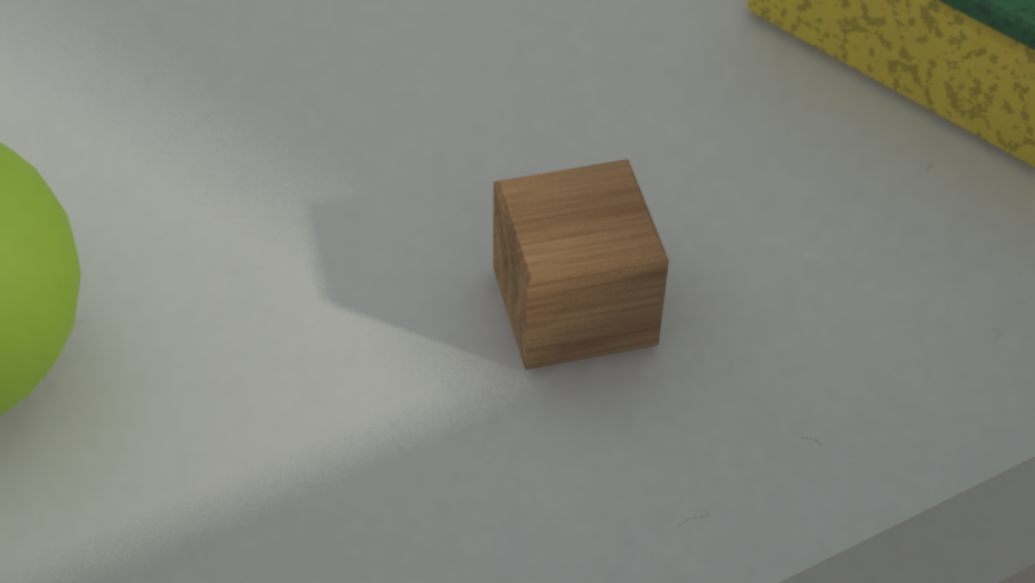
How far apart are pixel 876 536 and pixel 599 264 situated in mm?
106

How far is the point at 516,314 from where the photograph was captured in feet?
1.129

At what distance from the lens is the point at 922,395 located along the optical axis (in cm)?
34.4

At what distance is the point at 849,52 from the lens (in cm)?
40.1

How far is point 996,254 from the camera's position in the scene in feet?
1.209

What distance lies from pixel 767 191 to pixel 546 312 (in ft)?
0.236

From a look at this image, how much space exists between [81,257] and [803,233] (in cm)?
15.2

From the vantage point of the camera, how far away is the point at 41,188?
1.049 feet

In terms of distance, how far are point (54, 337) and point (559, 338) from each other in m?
0.095

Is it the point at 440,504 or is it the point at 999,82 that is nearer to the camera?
the point at 440,504

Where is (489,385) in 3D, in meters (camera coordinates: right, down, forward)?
(-0.005, 0.019, 0.344)

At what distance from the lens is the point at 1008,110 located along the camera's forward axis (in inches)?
14.88

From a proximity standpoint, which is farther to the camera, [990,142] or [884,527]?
[990,142]

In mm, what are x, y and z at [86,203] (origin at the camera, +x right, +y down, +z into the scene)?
(-93, -19, 374)

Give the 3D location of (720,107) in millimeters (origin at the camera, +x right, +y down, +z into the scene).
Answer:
(46, -42, 396)

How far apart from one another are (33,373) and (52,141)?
0.085 m

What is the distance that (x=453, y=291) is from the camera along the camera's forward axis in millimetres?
360

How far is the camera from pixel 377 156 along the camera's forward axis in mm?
384

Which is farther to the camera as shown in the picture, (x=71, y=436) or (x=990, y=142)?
(x=990, y=142)

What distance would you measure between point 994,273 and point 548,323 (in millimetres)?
99

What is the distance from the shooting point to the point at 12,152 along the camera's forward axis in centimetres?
32.1
